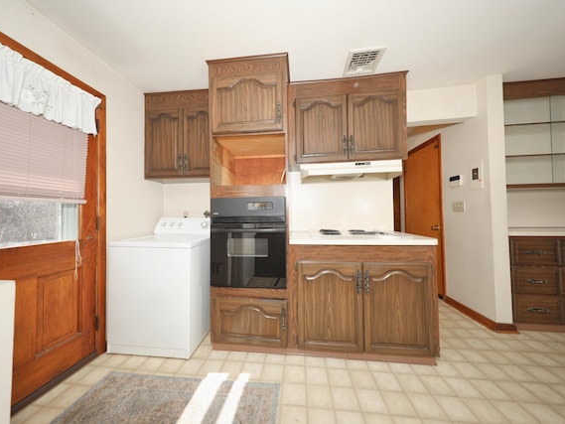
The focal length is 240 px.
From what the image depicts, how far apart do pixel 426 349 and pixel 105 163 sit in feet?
9.32

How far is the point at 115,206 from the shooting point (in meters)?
2.02

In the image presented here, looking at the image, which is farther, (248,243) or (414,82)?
(414,82)

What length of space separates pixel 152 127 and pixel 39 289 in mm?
1659

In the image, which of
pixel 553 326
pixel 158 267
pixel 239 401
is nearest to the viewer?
pixel 239 401

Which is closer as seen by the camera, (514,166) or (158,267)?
(158,267)

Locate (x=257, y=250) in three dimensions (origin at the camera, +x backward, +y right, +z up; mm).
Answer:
(-1904, -202, -312)

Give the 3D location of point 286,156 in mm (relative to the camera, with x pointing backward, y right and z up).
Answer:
(-2047, 33, 481)

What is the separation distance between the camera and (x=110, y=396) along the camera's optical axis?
4.68 feet

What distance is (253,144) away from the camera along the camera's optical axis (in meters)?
2.22

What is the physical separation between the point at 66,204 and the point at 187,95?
57.1 inches

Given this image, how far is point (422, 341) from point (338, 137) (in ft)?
5.78

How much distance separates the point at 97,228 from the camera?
1.85 m

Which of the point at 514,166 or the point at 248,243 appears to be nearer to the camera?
the point at 248,243

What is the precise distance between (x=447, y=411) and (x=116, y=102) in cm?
323

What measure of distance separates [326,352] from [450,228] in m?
2.18

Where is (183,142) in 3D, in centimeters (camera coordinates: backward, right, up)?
(-238, -100, 70)

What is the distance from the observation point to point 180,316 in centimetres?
181

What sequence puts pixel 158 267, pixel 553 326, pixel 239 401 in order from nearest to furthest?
pixel 239 401, pixel 158 267, pixel 553 326

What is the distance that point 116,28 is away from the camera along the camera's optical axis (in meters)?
1.60

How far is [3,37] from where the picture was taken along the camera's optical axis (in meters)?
1.27

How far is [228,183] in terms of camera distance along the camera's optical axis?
2.28 meters

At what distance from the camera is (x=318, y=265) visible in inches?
71.6
